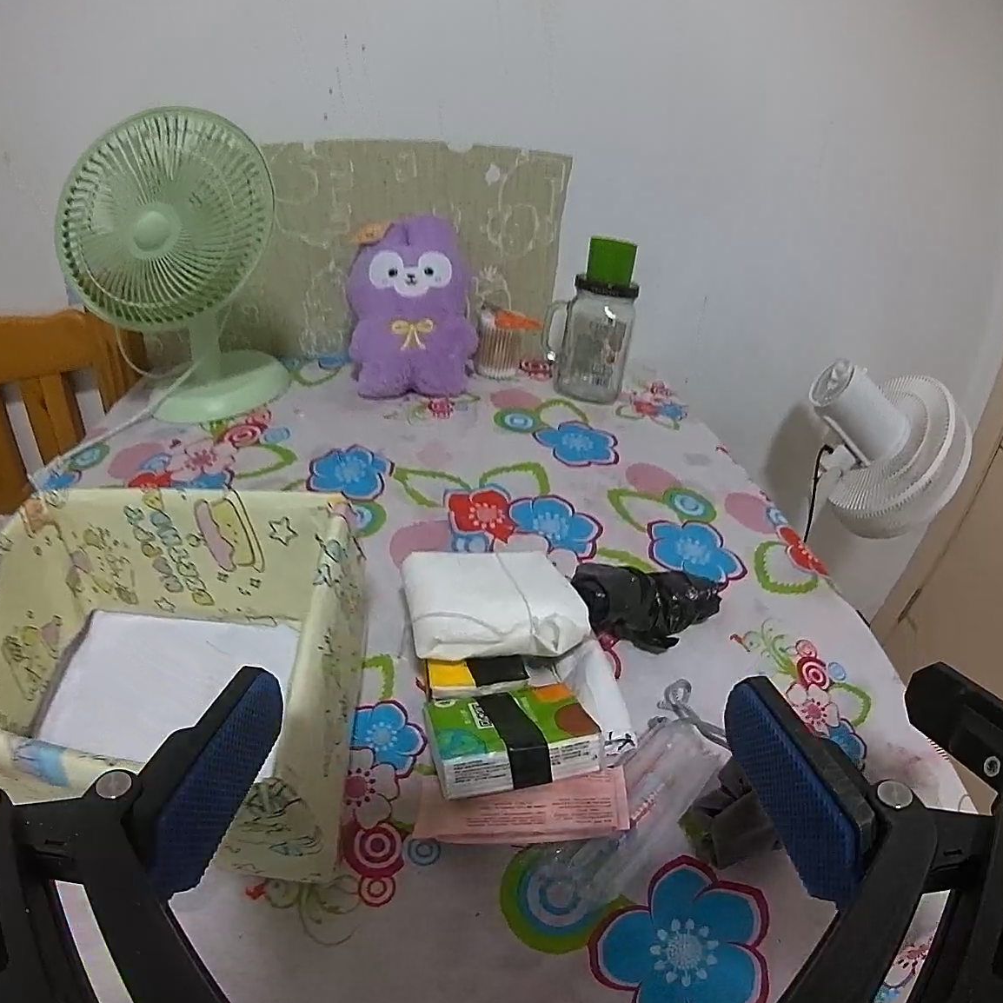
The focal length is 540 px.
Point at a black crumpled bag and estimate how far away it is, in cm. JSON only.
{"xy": [647, 598], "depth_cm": 30.8}
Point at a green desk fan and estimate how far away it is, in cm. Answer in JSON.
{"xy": [172, 243], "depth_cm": 34.7}
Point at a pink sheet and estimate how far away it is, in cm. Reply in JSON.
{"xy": [521, 813], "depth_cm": 20.4}
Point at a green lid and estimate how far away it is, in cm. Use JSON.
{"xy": [612, 262], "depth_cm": 51.5}
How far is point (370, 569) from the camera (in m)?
0.348
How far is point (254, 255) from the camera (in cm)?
40.8
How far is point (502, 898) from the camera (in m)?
0.188
